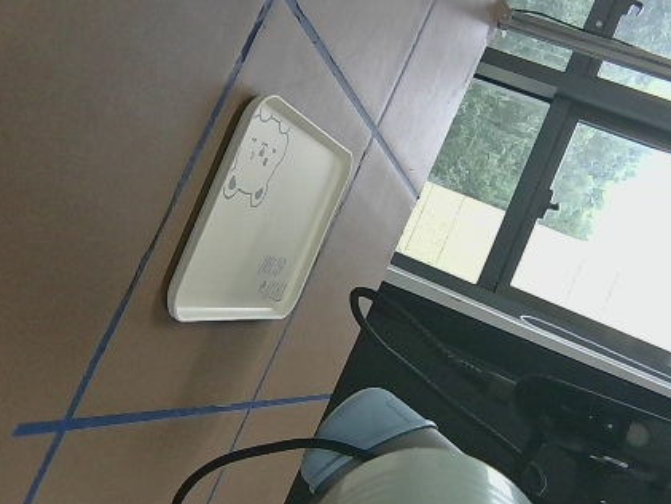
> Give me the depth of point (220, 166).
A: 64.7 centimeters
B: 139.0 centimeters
A
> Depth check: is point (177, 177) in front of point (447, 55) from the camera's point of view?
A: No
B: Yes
B
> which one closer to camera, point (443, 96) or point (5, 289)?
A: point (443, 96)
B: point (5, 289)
B
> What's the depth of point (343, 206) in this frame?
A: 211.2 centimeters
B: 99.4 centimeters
B
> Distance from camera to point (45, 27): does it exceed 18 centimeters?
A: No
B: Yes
B
